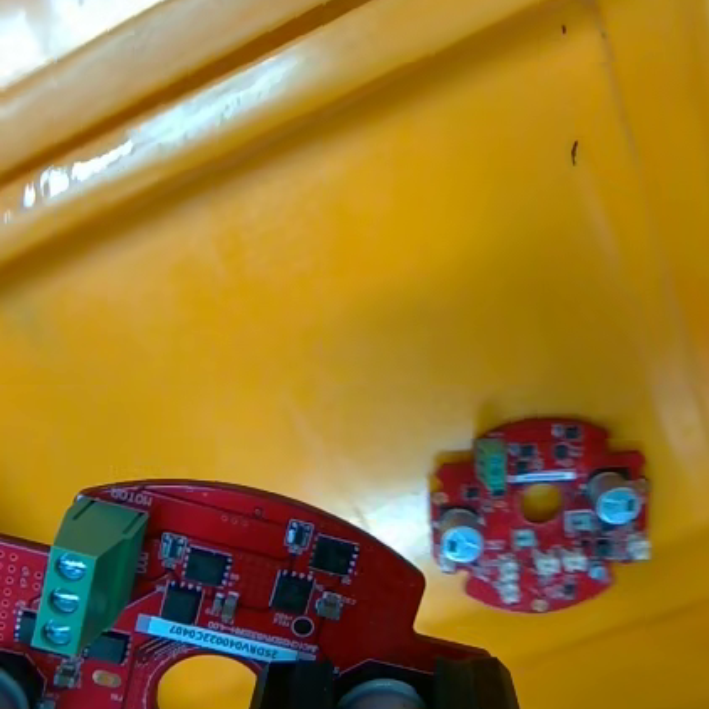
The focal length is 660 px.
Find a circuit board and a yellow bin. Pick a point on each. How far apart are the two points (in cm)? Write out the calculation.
Circuit board: pixel (479, 513), depth ≈ 27.3 cm
Yellow bin: pixel (340, 210), depth ≈ 22.8 cm
Offset across the image ≈ 12.7 cm
Depth offset = 27.3 - 22.8 = 4.5 cm
Total distance = √(offset across the image² + depth offset²) = √(12.7² + 4.5²) = 13.5 cm
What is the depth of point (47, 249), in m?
0.232
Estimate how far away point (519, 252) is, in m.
0.235
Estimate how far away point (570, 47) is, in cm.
20.7
